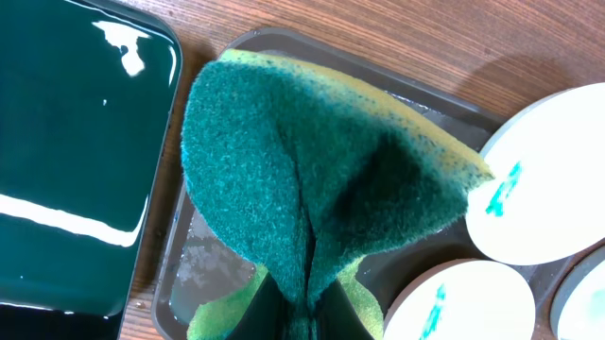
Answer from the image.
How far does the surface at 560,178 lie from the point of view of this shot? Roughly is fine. 30 cm
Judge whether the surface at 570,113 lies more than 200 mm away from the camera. yes
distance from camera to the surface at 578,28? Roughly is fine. 27 cm
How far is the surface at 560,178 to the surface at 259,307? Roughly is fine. 35 cm
